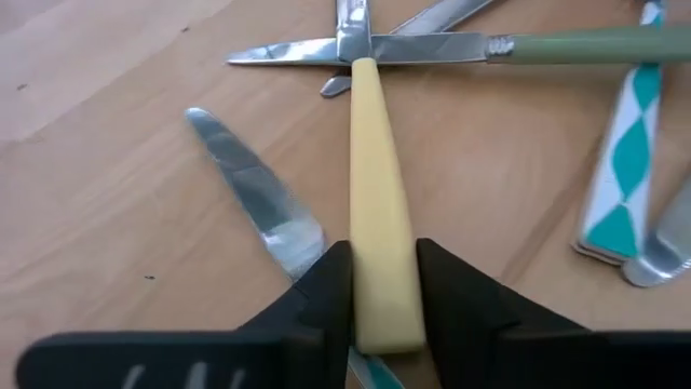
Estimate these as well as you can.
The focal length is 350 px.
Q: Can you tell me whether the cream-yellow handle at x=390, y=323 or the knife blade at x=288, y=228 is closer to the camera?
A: In this photo, of the cream-yellow handle at x=390, y=323 and the knife blade at x=288, y=228, the one closer to the camera is the cream-yellow handle.
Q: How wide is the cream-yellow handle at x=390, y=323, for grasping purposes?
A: The estimated width of the cream-yellow handle at x=390, y=323 is 16mm.
